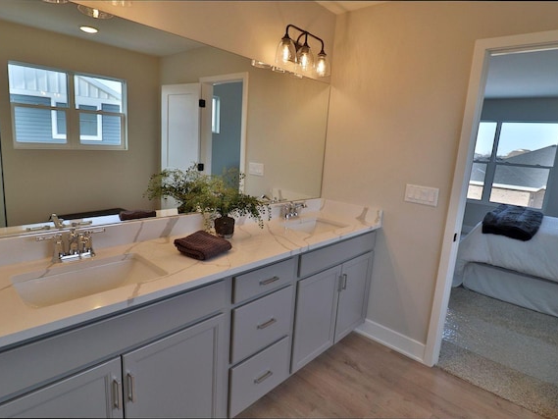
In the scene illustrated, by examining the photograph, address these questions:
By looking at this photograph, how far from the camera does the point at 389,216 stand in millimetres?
2170

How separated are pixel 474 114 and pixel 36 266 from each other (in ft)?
7.07

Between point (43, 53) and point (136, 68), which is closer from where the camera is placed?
point (43, 53)

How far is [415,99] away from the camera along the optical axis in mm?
1970

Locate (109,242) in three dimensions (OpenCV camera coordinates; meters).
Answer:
(-0.74, 0.15, 1.45)

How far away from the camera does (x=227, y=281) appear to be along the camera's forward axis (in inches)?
51.5

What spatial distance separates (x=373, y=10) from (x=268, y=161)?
46.6 inches

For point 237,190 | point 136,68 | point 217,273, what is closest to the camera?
point 217,273

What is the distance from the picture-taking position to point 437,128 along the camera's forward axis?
1900 millimetres

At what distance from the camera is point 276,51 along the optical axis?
6.59 feet

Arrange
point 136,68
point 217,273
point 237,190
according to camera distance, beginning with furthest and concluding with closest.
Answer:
point 237,190 → point 136,68 → point 217,273

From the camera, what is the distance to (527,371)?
2.03 m

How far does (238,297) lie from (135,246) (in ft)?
1.74

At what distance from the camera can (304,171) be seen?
8.00 ft

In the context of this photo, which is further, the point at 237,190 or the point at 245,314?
the point at 237,190

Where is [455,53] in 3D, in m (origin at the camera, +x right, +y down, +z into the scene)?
(0.99, -0.88, 1.80)

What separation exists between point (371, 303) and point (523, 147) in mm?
3854

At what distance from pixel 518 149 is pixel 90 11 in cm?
525

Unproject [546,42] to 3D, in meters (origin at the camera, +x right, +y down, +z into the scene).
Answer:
(1.27, -0.79, 1.50)

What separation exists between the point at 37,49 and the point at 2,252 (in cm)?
75

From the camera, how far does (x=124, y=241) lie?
1.50m

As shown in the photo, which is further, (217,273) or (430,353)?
(430,353)

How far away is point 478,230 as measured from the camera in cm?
312
